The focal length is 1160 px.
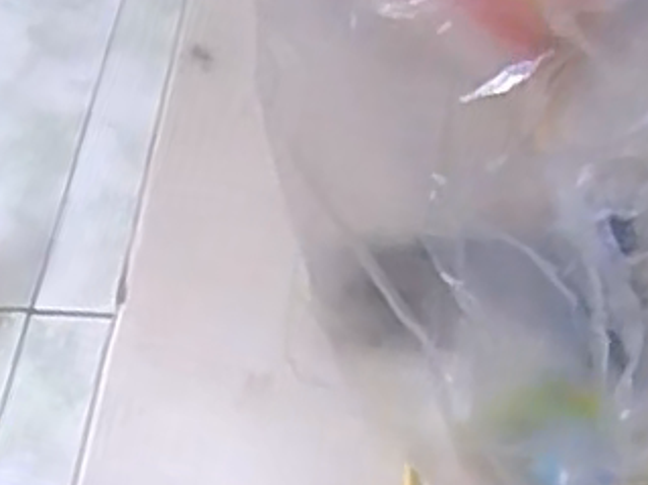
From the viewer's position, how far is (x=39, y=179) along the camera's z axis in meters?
1.310

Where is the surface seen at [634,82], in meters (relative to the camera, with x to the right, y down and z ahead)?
(0.107, -0.056, 0.394)

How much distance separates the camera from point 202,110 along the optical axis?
695mm

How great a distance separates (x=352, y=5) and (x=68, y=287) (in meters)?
0.887

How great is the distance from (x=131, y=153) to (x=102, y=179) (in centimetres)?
4.5

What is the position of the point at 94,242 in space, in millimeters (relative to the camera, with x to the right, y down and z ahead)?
(-246, 1, 1288)

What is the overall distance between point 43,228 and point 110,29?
25.4cm

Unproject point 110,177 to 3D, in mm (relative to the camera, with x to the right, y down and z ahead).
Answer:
(-230, -70, 1298)

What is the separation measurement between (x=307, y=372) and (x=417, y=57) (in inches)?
8.83

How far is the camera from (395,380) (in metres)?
0.548

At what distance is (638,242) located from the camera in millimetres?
465

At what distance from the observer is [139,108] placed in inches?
50.89

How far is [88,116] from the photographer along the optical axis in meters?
1.335

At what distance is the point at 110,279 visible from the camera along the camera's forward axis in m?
1.216

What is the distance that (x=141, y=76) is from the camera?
1319 mm

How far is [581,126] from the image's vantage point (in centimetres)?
38.9
